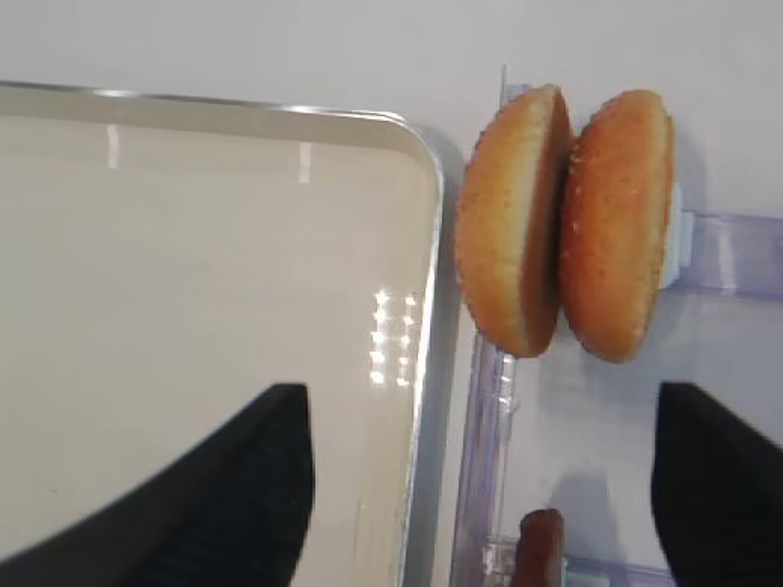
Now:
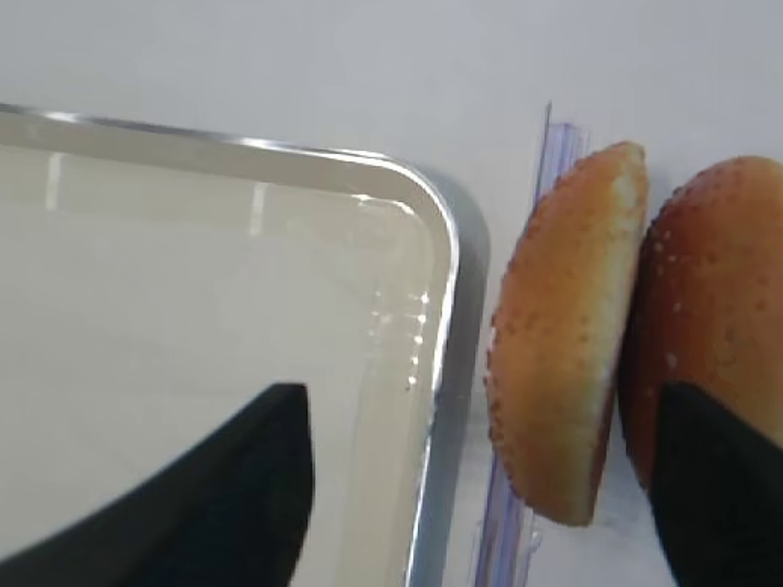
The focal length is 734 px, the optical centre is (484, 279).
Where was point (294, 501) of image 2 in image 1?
on the gripper
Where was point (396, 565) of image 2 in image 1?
[409, 426]
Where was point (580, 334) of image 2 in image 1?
[505, 202]
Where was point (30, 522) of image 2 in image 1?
[135, 409]
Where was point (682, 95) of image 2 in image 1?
[613, 58]
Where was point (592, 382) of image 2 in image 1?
[514, 234]
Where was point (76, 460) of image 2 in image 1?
[167, 361]
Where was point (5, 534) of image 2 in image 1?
[116, 420]
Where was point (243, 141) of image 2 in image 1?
[281, 109]
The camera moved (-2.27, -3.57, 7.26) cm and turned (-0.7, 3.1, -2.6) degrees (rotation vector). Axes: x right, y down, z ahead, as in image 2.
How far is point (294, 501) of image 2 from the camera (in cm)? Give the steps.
Match in image 1: it moves with the camera, so can't triangulate
Depth ≈ 11.2 cm
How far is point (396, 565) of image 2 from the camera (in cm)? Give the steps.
Match in image 1: (409, 426)
Lens distortion: small
Corrected for the turn = (409, 426) rotated by (0.7, -3.1, 2.6) degrees = (362, 413)
Shift in y = 413 − 565 = -152 px
Pixels from centre = 413 − 279 = 134 px
Depth = (focal length × move down − pixels from centre × move ahead) / shift = (734 × (-3.57) − 134 × 7.26) / (-152) = (-2620.38 − 972.84) / (-152) = -3593.22 / (-152) = 23.6 cm
